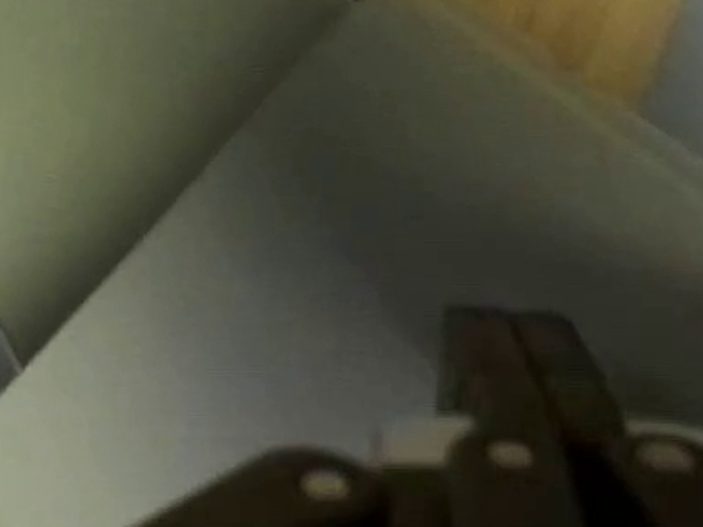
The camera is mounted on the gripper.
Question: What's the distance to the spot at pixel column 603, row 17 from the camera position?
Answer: 0.885 m or so.

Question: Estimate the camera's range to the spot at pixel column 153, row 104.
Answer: Close to 0.353 m.

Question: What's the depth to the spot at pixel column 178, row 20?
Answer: Roughly 0.363 m.

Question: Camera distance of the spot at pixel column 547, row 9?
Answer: Approximately 0.855 m.

